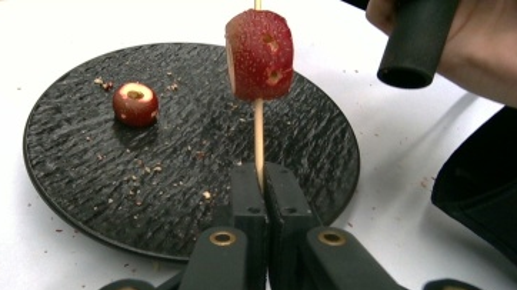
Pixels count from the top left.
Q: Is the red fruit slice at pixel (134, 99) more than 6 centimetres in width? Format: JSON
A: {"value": false}
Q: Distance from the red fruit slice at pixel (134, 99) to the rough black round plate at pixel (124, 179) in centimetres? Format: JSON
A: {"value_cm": 5.8}
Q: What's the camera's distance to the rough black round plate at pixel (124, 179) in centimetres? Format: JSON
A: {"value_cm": 17.4}
